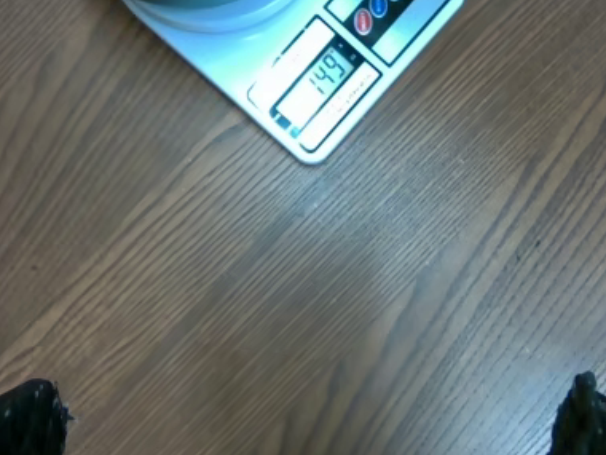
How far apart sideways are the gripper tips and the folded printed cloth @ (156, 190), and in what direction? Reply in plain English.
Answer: There isn't a folded printed cloth in this view.
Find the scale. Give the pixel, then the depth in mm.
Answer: (330, 74), 322 mm
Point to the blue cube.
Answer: I can't find the blue cube in this picture.
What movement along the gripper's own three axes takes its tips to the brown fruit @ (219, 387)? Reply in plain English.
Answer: I don't see any brown fruit in this image.
